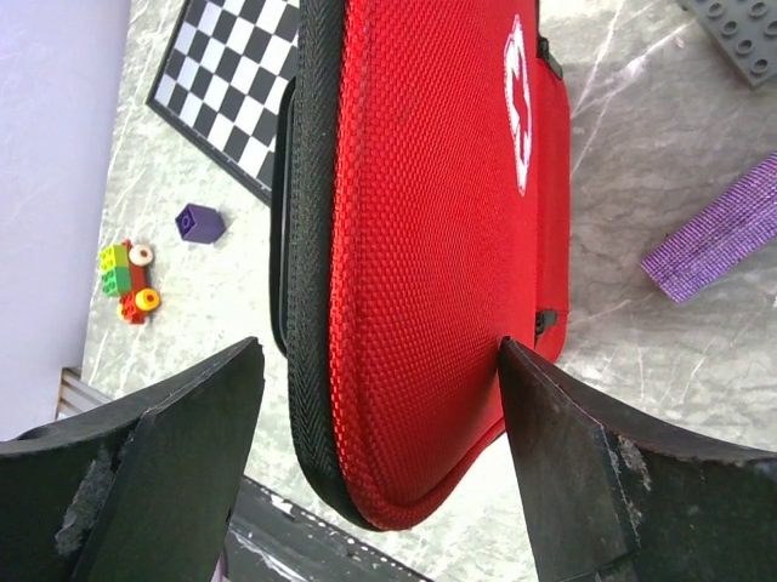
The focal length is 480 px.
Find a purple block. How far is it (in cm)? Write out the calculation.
Pixel: (737, 223)
Endpoints: (707, 207), (747, 255)
Span in pixels = sqrt((747 - 707)**2 + (255 - 207)**2) = 62 px
Real span ~ 3.6 cm
Distance from the camera = focal length * real span / span in pixels = 480 * 3.6 / 62 = 27.9 cm
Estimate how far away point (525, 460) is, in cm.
11.6
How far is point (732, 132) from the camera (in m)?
0.310
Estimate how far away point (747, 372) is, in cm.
29.9
